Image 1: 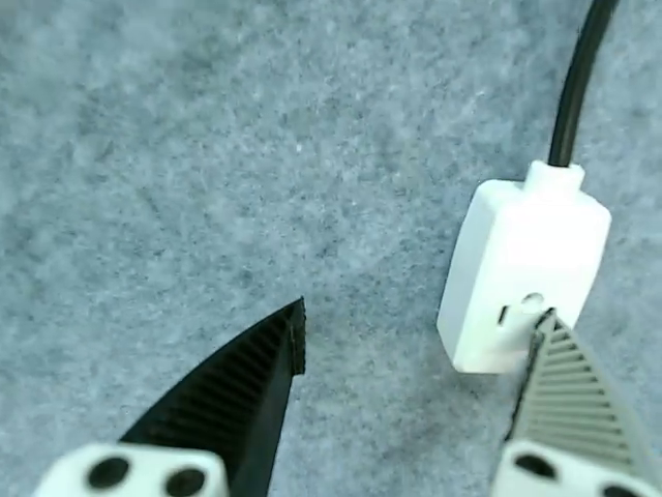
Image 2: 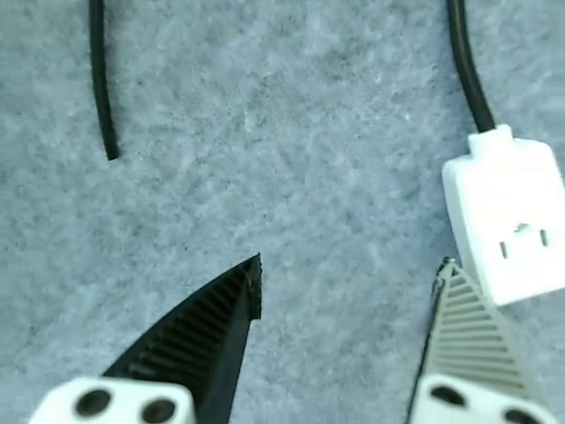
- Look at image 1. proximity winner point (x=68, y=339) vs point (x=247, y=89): point (x=247, y=89)
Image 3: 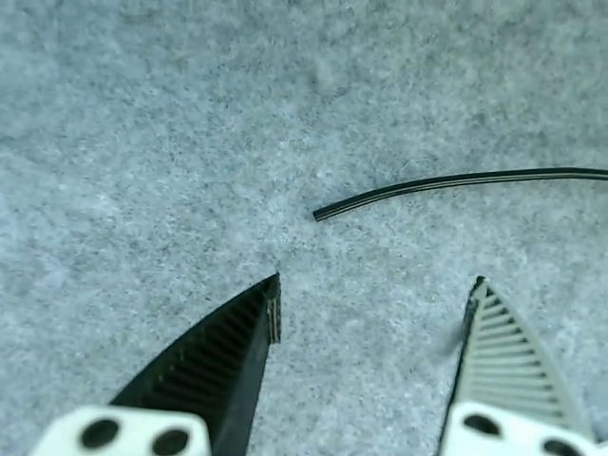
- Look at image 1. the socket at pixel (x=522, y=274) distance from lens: 0.11 metres
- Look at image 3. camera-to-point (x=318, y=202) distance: 0.15 metres
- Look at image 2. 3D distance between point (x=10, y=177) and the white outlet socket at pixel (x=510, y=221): 0.16 metres
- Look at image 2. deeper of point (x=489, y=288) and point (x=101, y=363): point (x=101, y=363)
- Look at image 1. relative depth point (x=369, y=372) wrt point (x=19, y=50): 0.05 metres
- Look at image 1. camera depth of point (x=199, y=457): 0.07 metres
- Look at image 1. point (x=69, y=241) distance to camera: 0.11 metres
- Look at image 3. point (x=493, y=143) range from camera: 0.15 metres
